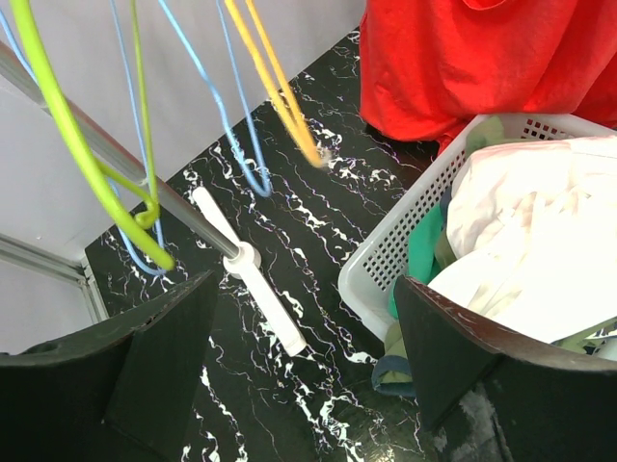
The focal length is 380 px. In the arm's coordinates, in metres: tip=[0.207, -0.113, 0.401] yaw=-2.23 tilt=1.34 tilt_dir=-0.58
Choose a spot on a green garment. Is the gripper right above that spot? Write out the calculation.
Green garment: pixel (422, 267)
Going straight down, the gripper lands at: (401, 378)
Error right in the image ≈ 0.044 m
Error up in the image ≈ 0.123 m
Image right, in the arm's axes = (cos(yaw), sin(yaw)) = (cos(-2.23), sin(-2.23)) = (-0.612, -0.790)
Image up, in the arm's axes = (-sin(yaw), cos(yaw)) = (0.790, -0.612)
Move = error right * image right + error up * image up = 0.044 * (-0.612, -0.790) + 0.123 * (0.790, -0.612) = (0.070, -0.110) m
Goal = tip + move = (0.207, -0.113) + (0.070, -0.110) = (0.277, -0.223) m
Length of the move = sqrt(0.070^2 + (-0.110)^2) = 0.130 m
Lined up (within 0.02 m)? 0.130 >= 0.02, so no
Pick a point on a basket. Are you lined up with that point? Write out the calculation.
Basket: pixel (367, 278)
Going straight down, the gripper lands at: (401, 378)
Error right in the image ≈ -0.025 m
Error up in the image ≈ 0.115 m
Image right, in the arm's axes = (cos(yaw), sin(yaw)) = (cos(-2.23), sin(-2.23)) = (-0.612, -0.790)
Image up, in the arm's axes = (-sin(yaw), cos(yaw)) = (0.790, -0.612)
Move = error right * image right + error up * image up = -0.025 * (-0.612, -0.790) + 0.115 * (0.790, -0.612) = (0.106, -0.051) m
Goal = tip + move = (0.207, -0.113) + (0.106, -0.051) = (0.313, -0.164) m
Length of the move = sqrt(0.106^2 + (-0.051)^2) = 0.118 m
Lined up (within 0.02 m)? 0.118 >= 0.02, so no
